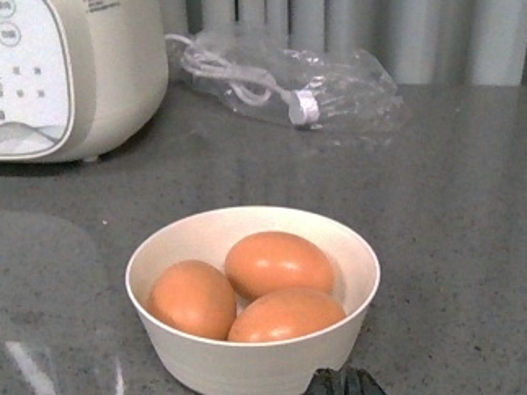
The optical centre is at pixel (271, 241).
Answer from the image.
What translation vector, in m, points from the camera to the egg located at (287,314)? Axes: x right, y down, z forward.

(0.007, 0.032, 0.282)

